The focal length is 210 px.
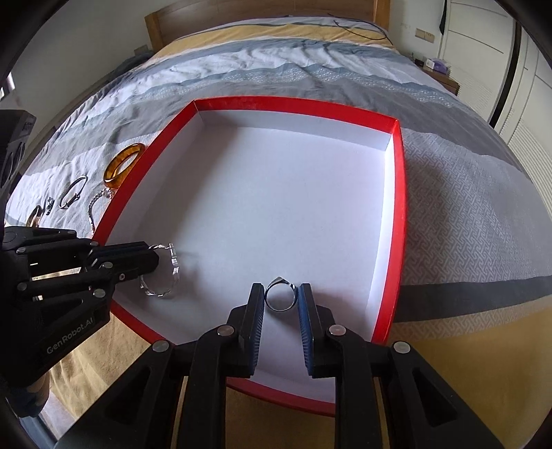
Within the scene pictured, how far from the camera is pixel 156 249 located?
144 millimetres

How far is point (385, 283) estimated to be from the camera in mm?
99

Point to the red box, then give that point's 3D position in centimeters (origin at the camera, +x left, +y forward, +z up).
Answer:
[396, 214], at (-6.7, 11.0, 1.2)

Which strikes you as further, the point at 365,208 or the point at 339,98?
the point at 339,98

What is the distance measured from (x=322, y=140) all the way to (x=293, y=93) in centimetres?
13.1

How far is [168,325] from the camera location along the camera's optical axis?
0.390 feet

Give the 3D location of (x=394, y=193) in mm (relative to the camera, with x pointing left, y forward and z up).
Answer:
(-78, 129, 29)

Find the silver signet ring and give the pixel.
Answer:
(281,296)

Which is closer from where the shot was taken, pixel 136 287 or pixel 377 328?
pixel 377 328

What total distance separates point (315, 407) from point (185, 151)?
235 mm

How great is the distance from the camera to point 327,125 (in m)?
0.168

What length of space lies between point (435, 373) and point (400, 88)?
43.5 cm

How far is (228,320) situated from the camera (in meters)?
0.087

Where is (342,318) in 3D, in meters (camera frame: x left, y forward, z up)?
(-0.036, 0.113, -0.048)

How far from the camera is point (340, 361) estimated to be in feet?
0.208

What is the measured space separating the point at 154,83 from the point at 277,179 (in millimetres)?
613

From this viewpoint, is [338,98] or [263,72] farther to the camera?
[263,72]

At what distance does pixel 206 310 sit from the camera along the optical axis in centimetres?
12.3

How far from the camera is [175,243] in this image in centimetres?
14.5
